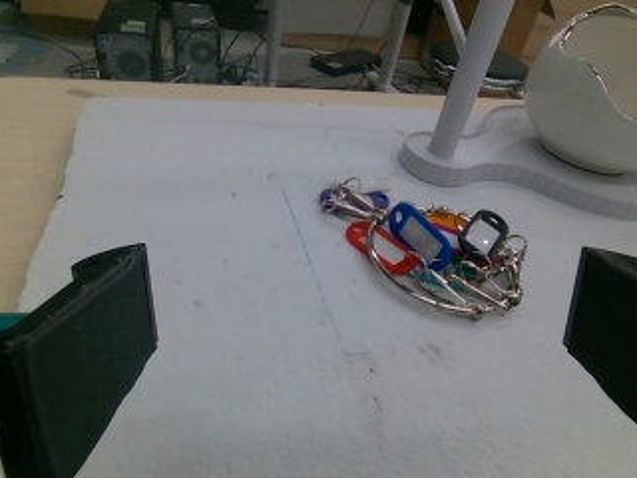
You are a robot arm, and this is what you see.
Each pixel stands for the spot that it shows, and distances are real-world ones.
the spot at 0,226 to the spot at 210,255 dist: 129 mm
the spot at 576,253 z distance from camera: 283 mm
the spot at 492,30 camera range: 272 mm
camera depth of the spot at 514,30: 2105 mm
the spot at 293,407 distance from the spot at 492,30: 253 mm
